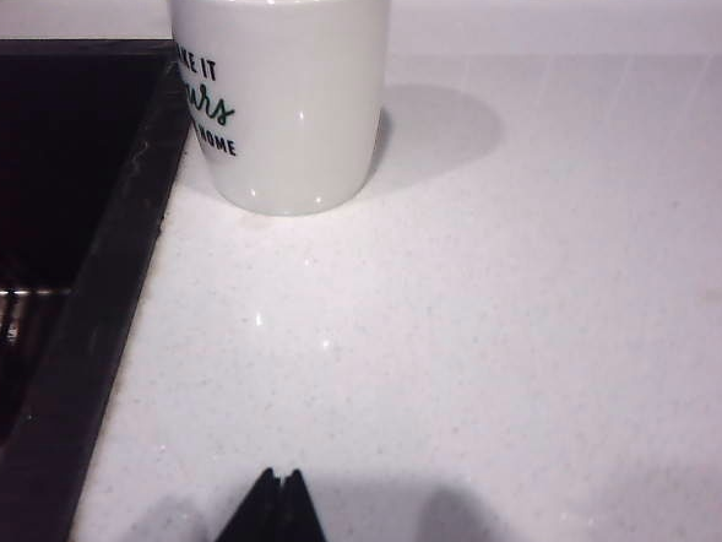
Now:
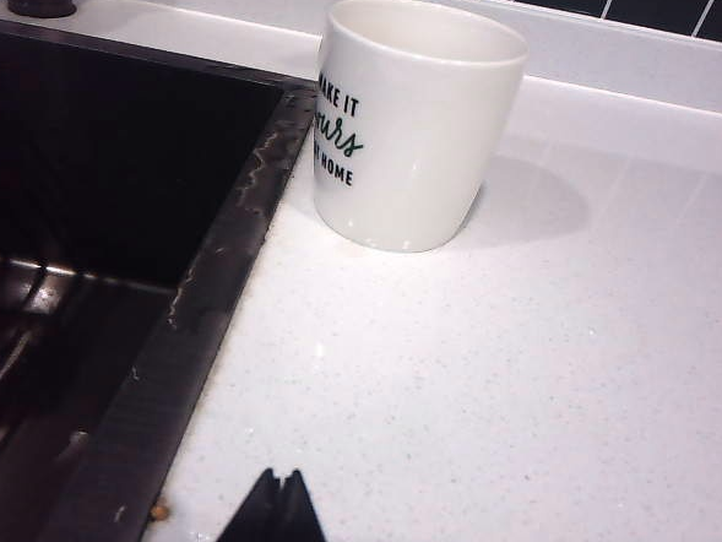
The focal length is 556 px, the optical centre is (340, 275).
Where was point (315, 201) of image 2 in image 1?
[212, 176]
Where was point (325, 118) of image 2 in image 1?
[189, 87]
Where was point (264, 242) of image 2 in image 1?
[159, 233]
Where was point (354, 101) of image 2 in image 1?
[211, 63]
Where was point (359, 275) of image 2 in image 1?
[267, 248]
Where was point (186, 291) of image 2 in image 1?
[74, 308]
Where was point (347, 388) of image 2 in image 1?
[262, 376]
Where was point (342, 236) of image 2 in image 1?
[245, 208]
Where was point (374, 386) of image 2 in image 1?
[291, 368]
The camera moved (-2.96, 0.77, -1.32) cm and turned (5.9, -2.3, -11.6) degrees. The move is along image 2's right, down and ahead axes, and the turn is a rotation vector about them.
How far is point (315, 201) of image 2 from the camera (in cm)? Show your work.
Same point in image 1: (212, 176)
Lens distortion: small
Corrected for the turn = (212, 176) rotated by (-5.9, 2.3, 11.6) degrees = (253, 214)
Shift in x = 253 - 315 = -62 px
Pixels from centre = 253 - 340 = -87 px
Depth = (focal length * move right - pixels from centre * move ahead) / shift = (556 * (-2.96) - (-87) * (-1.32)) / (-62) = (-1645.76 - 114.84) / (-62) = -1760.6 / (-62) = 28.4 cm
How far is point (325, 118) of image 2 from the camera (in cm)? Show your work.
Same point in image 1: (189, 87)
Lens distortion: small
Corrected for the turn = (189, 87) rotated by (-5.9, 2.3, 11.6) degrees = (250, 127)
Shift in x = 250 - 325 = -75 px
Pixels from centre = 250 - 340 = -90 px
Depth = (focal length * move right - pixels from centre * move ahead) / shift = (556 * (-2.96) - (-90) * (-1.32)) / (-75) = (-1645.76 - 118.8) / (-75) = -1764.56 / (-75) = 23.5 cm
